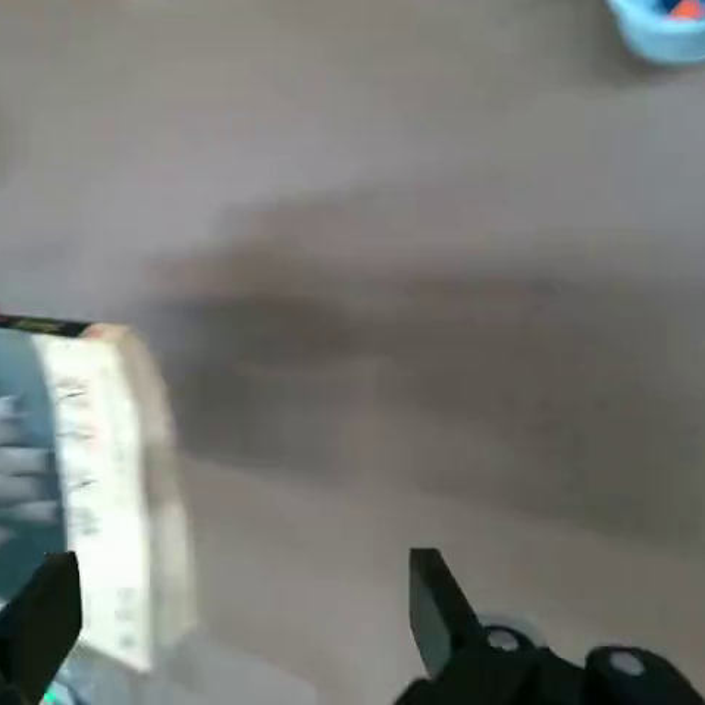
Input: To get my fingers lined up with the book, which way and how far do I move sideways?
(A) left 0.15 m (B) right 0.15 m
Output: A
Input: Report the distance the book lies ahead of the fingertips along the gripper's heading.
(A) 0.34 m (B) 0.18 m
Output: B
